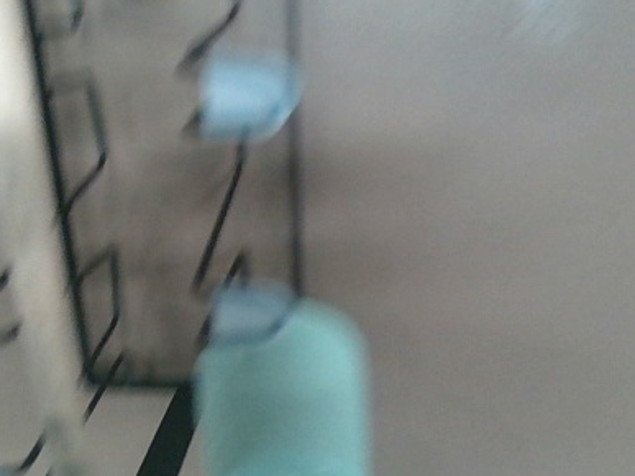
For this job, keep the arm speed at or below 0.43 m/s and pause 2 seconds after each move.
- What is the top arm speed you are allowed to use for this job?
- The top arm speed allowed is 0.43 m/s.
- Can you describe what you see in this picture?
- A blurry view shows a dark wire rack with bent prongs, a pale green rounded object and light blue pieces near it, against a plain greyish surface.
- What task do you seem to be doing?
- Possibly handling items on a wire rack
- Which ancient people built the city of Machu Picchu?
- Machu Picchu was built by the Inca.
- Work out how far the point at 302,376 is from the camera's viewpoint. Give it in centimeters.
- 22.1 cm
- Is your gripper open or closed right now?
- Can't tell from this view
